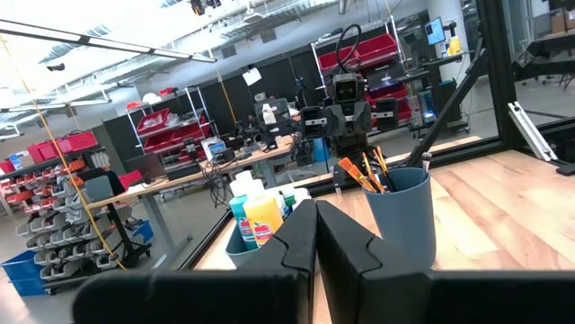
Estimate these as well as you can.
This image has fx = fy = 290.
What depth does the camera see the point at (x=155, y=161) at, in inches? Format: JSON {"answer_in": 104.8}
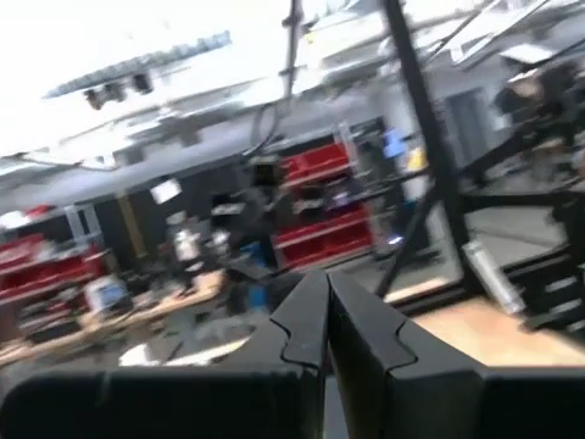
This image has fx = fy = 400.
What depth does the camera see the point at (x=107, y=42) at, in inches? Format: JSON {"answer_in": 124.1}
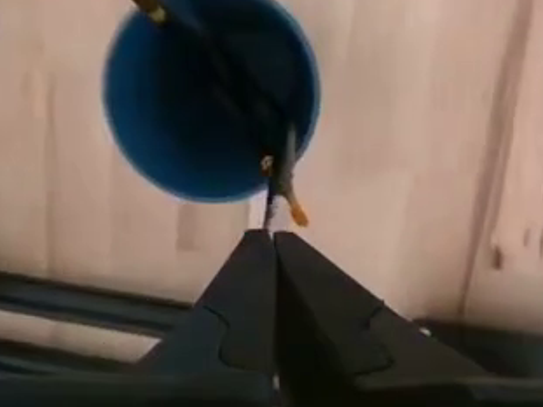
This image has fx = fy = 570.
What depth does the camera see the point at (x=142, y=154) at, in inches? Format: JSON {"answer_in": 9.1}
